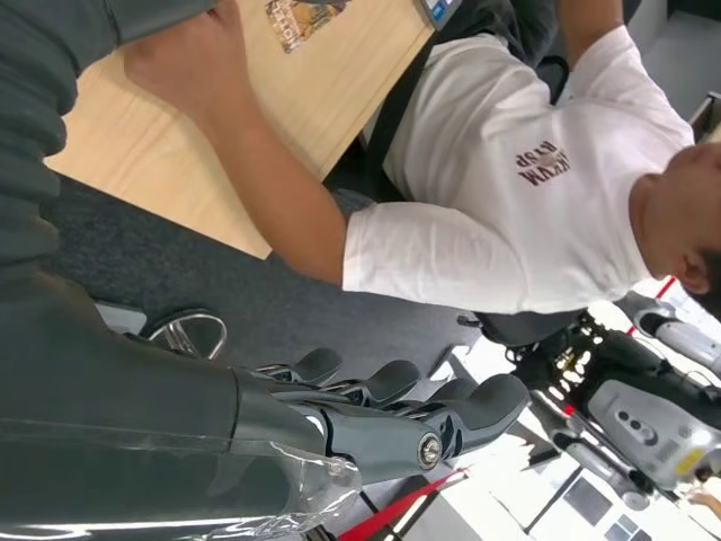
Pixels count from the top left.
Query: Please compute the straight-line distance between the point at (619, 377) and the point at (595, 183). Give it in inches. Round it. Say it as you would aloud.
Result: forty-three inches
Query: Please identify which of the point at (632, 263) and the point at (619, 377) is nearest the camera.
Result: the point at (632, 263)
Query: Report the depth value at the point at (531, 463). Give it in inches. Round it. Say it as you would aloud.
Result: one hundred twenty-five inches
